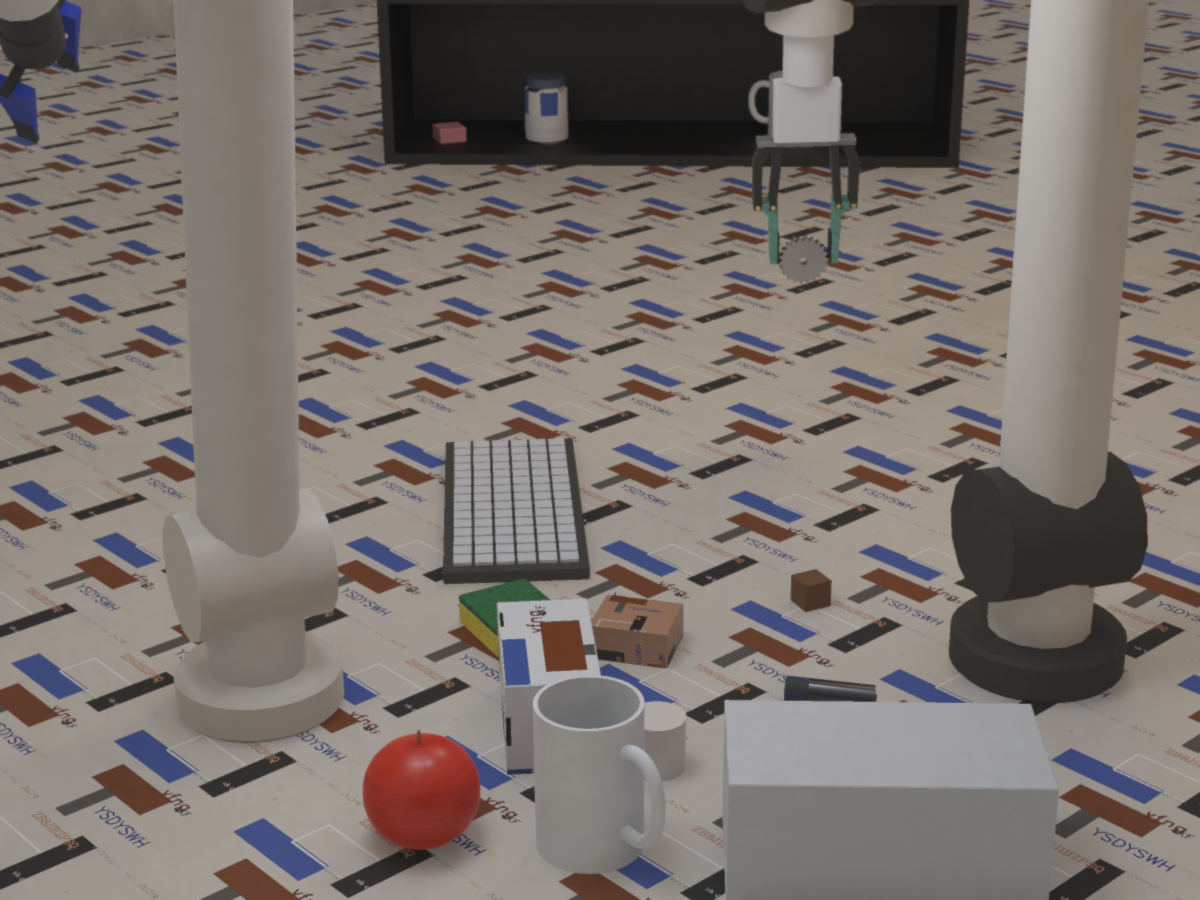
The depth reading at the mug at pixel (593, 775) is 1.3 meters.
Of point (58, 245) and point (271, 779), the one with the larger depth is point (58, 245).
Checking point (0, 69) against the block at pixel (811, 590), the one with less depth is the block at pixel (811, 590).
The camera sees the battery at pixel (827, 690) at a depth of 1.5 meters.
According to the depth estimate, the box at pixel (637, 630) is 1.6 meters from the camera.
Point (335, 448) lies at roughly 2.1 meters from the camera.
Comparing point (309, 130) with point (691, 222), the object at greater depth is point (309, 130).
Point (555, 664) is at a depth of 1.5 meters.
